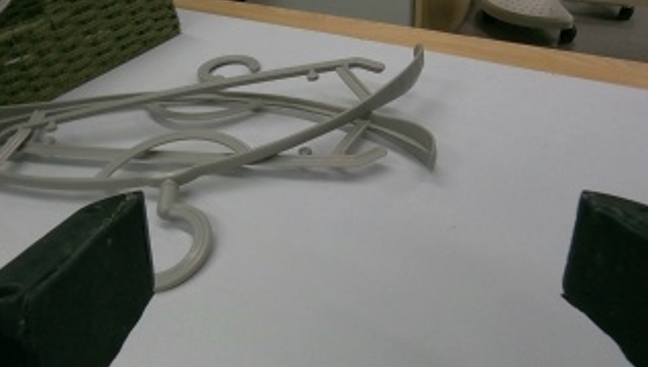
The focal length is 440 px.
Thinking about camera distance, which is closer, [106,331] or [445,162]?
[106,331]

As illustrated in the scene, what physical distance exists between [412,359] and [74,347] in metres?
0.178

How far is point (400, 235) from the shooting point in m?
0.274

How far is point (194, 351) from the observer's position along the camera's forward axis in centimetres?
22.7

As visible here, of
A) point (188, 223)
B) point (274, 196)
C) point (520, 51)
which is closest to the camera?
point (188, 223)

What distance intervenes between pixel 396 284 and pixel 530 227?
9.3 centimetres

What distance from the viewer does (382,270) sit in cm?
25.6

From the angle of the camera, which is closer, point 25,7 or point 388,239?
point 388,239

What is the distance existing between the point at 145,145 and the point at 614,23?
2.035 metres

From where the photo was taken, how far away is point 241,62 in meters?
0.471

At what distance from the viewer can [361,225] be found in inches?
11.16

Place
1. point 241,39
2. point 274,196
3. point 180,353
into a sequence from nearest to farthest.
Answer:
point 180,353, point 274,196, point 241,39

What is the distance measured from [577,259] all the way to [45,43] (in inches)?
19.47

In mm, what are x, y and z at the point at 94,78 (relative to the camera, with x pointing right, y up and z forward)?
(-251, 115, 479)

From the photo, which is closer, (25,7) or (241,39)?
(25,7)

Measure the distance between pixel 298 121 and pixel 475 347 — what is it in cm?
23.2

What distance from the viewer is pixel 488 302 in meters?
0.233

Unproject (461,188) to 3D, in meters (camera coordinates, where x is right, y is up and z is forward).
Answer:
(0.093, -0.003, 0.300)

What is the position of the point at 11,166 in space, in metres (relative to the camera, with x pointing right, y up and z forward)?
(-0.264, 0.015, 0.367)

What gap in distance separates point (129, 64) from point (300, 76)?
223 millimetres

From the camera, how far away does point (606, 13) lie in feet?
6.056

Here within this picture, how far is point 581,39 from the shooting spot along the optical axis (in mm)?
1701

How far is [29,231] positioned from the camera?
30.4cm
